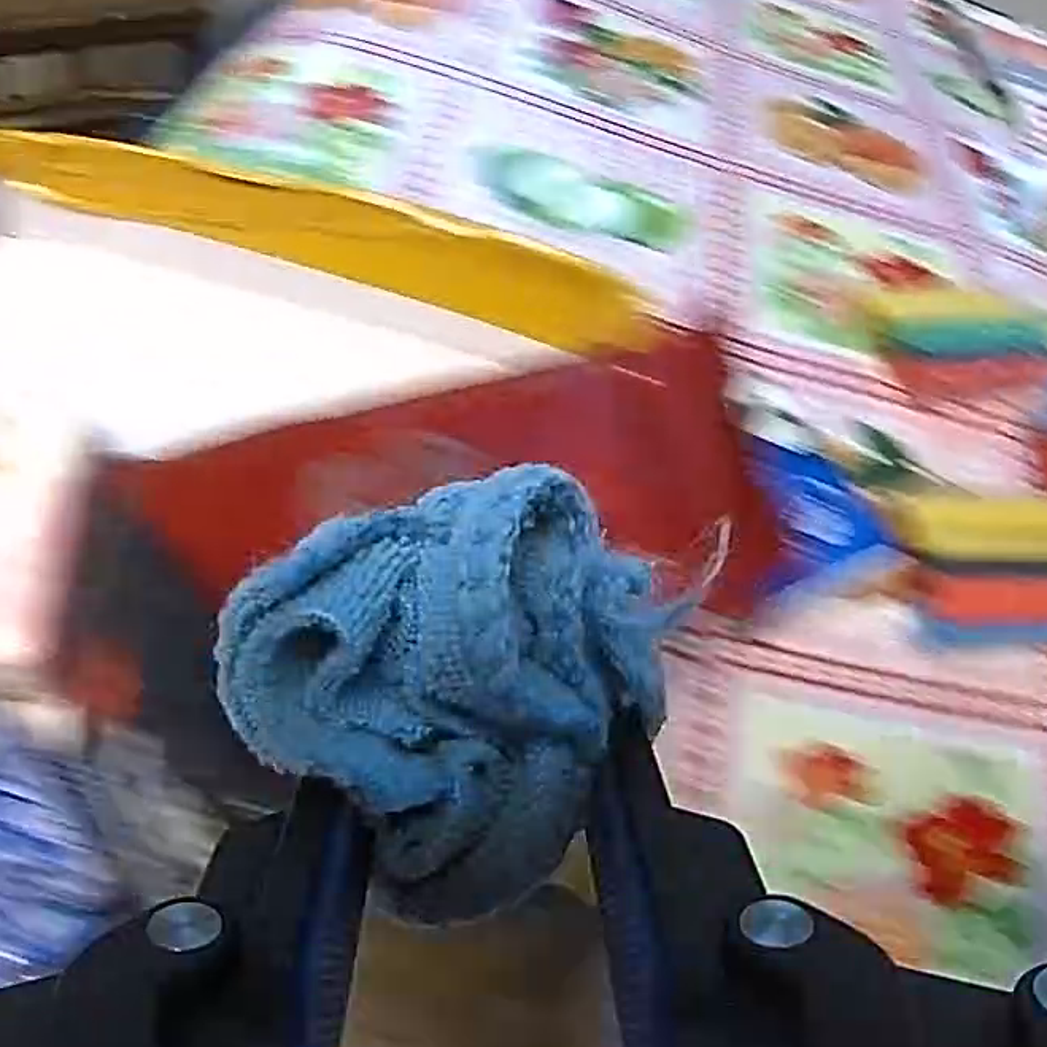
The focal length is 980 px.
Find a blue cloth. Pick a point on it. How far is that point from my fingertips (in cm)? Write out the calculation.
Where the fingertips would meet: pixel (473, 742), depth ≈ 13.1 cm
Blue cloth: pixel (448, 652), depth ≈ 10.6 cm
Ahead = object depth - fingertip depth = 10.6 - 13.1 = -2.5 cm
Right of the fingertips ≈ -0.3 cm
Down from the fingertips ≈ -1.7 cm
Distance = √(ahead² + right² + down²) = √((-2.5)² + (-0.3)² + (-1.7)²) = 3.0 cm
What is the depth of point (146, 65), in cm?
110.4
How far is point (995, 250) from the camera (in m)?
0.409
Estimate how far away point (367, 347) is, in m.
0.298
